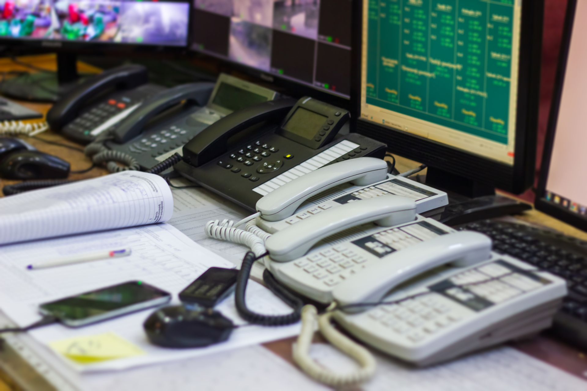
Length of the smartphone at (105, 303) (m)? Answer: 0.126 m
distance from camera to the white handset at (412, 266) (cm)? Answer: 82.4 cm
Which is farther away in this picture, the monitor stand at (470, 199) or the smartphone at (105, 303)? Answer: The monitor stand
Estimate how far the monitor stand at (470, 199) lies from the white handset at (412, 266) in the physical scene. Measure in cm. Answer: 30.5 cm
